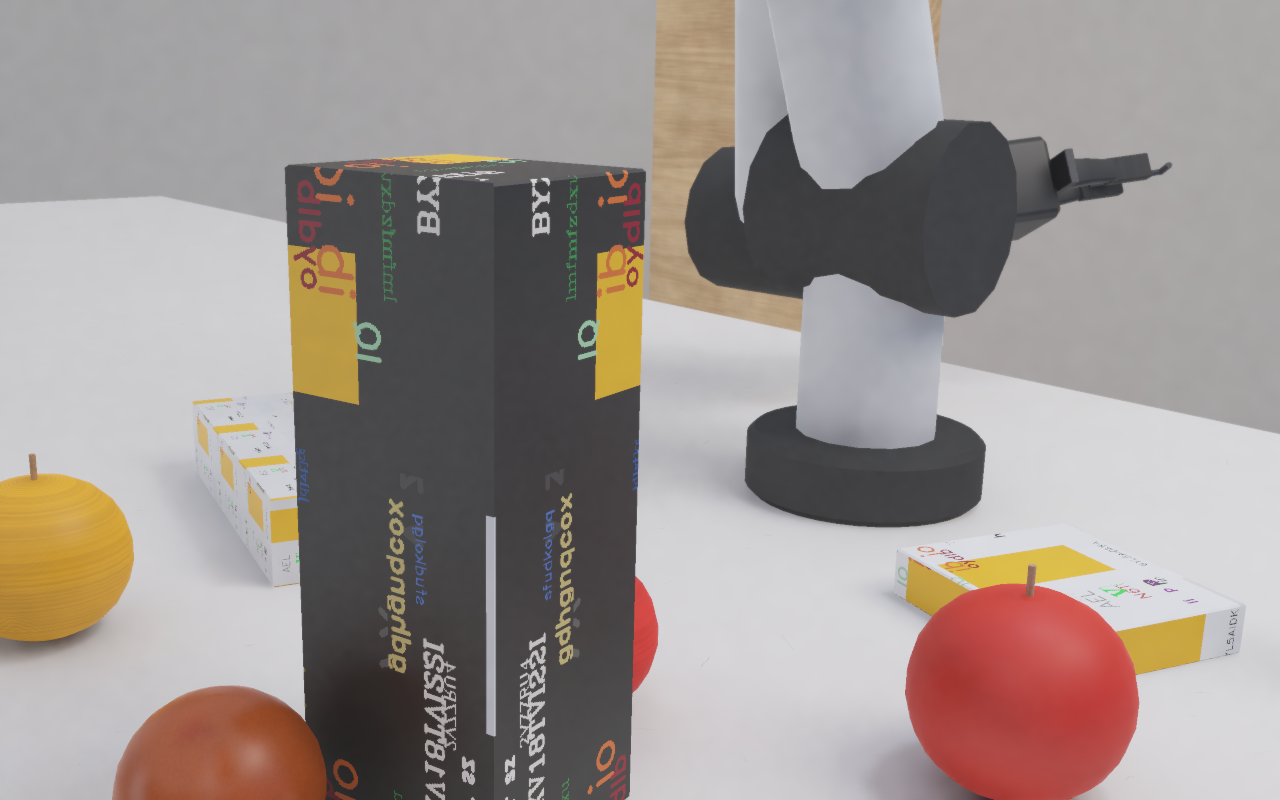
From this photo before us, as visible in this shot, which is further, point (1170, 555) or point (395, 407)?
point (1170, 555)

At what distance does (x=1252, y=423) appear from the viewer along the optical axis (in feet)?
9.452

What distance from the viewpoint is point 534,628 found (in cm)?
37.5

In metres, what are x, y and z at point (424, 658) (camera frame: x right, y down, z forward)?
(-0.059, 0.071, 0.376)

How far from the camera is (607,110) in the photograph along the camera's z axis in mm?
3293

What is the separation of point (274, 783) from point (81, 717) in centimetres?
15.4

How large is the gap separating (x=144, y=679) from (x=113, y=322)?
0.719m

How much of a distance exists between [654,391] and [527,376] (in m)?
0.612

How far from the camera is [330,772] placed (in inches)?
16.01

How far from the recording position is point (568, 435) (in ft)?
1.228

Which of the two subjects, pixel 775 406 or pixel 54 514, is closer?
pixel 54 514

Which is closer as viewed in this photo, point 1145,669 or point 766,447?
point 1145,669

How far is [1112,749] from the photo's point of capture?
0.413 metres

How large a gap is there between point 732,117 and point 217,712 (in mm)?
1931

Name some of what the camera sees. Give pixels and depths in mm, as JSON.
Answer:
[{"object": "box", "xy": [467, 472], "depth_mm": 354}]

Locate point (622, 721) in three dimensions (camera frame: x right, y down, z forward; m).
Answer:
(-0.005, 0.100, 0.423)

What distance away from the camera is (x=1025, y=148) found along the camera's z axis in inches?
36.05

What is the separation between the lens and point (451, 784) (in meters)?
0.379
